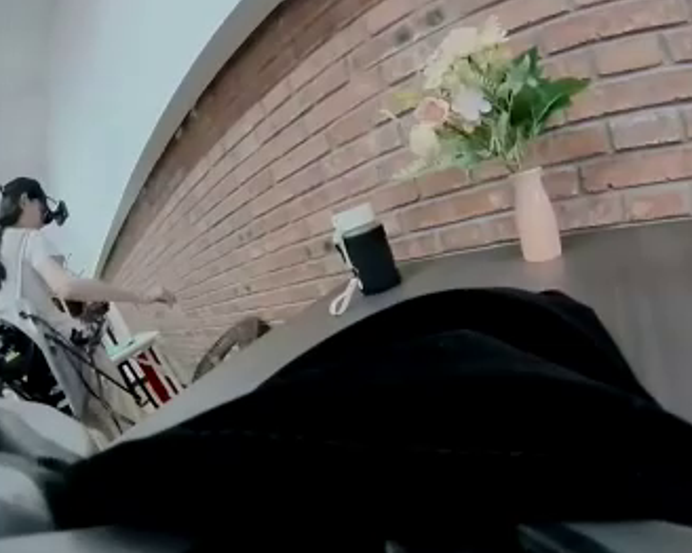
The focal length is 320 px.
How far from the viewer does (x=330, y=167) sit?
78.4 cm

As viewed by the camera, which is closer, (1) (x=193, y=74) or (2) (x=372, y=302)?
(2) (x=372, y=302)

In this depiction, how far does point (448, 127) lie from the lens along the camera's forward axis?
1.175ft

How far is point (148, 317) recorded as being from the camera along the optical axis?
8.707ft

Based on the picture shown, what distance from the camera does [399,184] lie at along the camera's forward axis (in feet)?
2.225

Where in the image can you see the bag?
(477,404)

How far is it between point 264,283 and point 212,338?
2.723 ft

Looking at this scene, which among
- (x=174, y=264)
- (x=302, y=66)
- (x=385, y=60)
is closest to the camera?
(x=385, y=60)

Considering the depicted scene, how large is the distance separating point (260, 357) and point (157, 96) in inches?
37.34

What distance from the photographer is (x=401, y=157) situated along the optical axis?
65.0 cm

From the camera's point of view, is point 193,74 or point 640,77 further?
point 193,74

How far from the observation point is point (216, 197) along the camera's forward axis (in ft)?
3.850

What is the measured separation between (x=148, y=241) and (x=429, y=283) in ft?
6.348

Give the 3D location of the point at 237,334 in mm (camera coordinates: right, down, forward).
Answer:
(-465, 238, 1324)

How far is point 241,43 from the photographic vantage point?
749mm

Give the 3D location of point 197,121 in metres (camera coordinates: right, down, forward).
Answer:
(-0.537, -0.558, 1.076)

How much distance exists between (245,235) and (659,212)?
1145mm

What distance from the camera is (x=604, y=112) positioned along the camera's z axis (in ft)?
1.257
